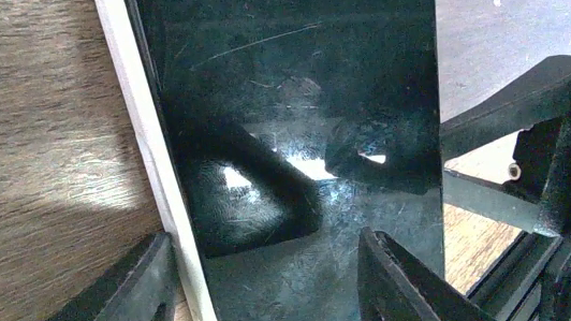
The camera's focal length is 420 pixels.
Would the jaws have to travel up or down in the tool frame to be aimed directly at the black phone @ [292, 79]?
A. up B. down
A
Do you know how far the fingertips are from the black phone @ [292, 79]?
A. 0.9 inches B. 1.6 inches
B
